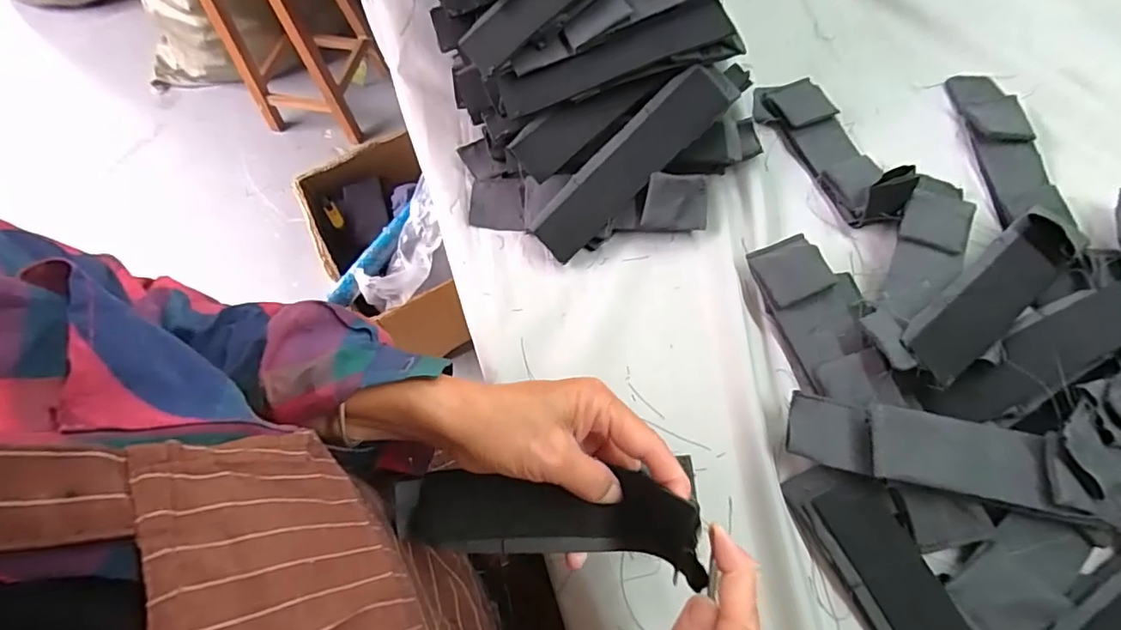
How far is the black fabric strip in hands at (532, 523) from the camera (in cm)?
31.1
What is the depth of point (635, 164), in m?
0.438
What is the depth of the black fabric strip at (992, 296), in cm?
38.5
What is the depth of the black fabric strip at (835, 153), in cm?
46.1
